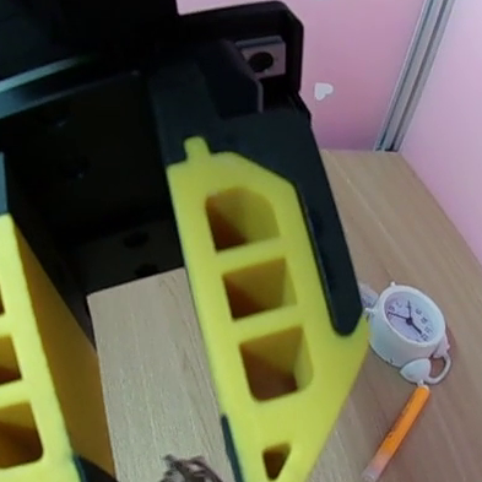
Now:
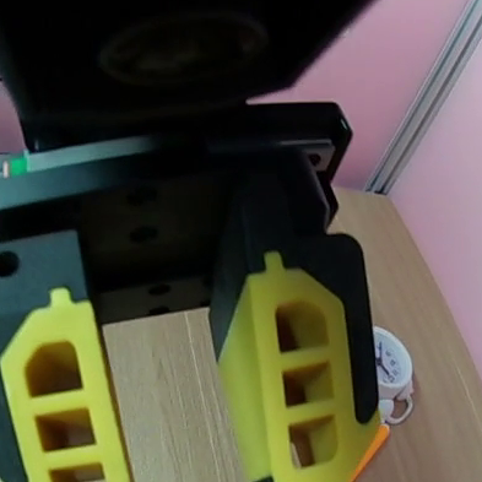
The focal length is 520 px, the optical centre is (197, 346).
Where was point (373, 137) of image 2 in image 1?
[375, 93]
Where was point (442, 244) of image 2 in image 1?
[460, 192]
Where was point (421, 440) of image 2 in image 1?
[464, 397]
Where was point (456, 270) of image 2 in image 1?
[478, 216]
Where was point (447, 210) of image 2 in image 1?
[459, 157]
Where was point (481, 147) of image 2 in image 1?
out of view
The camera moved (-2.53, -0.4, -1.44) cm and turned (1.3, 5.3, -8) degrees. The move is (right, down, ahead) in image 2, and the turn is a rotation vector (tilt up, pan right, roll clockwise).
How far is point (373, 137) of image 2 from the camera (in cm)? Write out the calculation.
Match in image 1: (375, 93)
Lens distortion: too large to triangulate
Estimated depth: about 84.1 cm
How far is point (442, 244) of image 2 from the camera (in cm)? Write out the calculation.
Match in image 1: (460, 192)
Lens distortion: too large to triangulate
Estimated depth: about 76.8 cm
